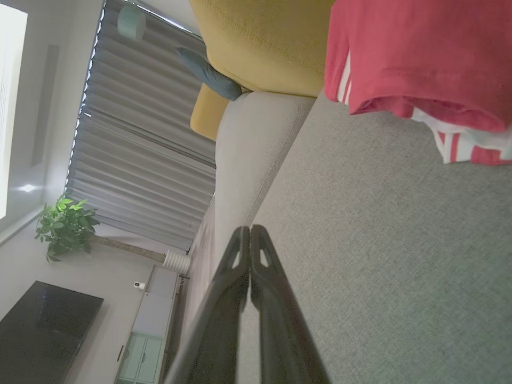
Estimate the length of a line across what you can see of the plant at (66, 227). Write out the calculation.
Real span ≈ 77.2 cm
Edges: (56, 261), (74, 202)
Apparent span = √((74 − 56)² + (261 − 202)²) = 62 px
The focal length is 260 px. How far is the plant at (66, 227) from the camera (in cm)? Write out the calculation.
Distance = focal length × real span ÷ apparent span = 260 × 77.2 ÷ 62 = 323.7 cm
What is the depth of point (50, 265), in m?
3.056
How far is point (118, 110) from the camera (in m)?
3.515
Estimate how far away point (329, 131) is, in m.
0.317
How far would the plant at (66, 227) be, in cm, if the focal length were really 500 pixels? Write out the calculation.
Distance = focal length × real span ÷ apparent span = 500 × 77.2 ÷ 62 = 622.6 cm
